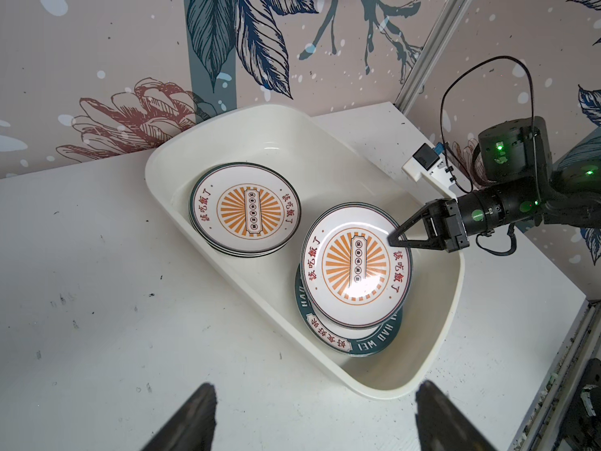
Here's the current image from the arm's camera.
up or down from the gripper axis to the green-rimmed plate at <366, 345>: Down
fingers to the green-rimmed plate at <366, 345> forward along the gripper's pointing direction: 228 mm
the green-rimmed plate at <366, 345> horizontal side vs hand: Right
